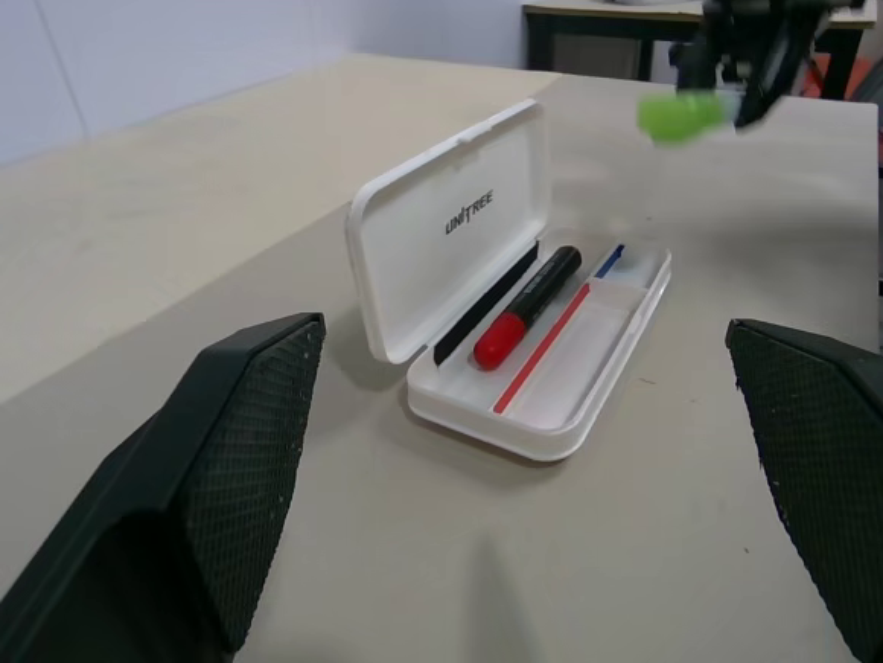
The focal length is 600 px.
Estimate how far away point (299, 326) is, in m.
0.10
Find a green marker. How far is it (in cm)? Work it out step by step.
Position in the image: (681, 118)
Edges: (687, 94), (692, 138)
Span in pixels = √((692 − 687)² + (138 − 94)²) = 44 px
True span ≈ 2.7 cm
Distance = focal length × true span / span in pixels = 600 × 2.7 / 44 = 36.8 cm
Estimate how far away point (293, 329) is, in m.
0.09
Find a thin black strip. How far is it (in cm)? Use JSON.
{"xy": [459, 334], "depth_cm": 32.4}
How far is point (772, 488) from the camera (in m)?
0.09
